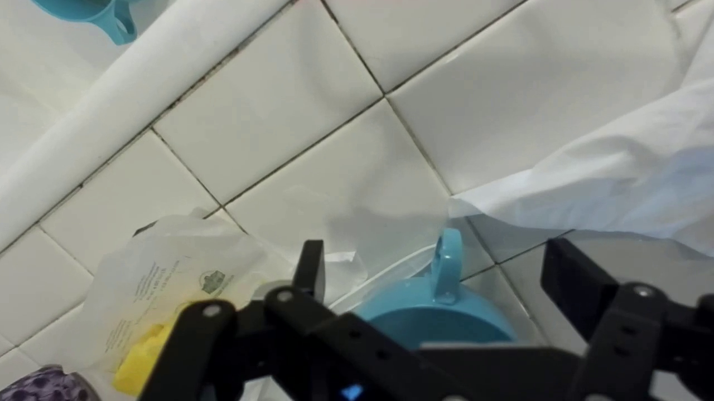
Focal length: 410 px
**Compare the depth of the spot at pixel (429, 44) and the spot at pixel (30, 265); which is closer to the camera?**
spot at pixel (429, 44)

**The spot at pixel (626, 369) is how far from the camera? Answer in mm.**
78

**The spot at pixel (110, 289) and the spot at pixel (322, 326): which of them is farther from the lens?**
spot at pixel (110, 289)

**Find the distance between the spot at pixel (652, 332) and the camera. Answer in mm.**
91

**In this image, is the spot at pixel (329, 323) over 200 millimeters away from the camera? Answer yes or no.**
no

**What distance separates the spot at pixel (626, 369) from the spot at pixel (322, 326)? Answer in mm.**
62

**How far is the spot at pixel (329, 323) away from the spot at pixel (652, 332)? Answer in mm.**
72

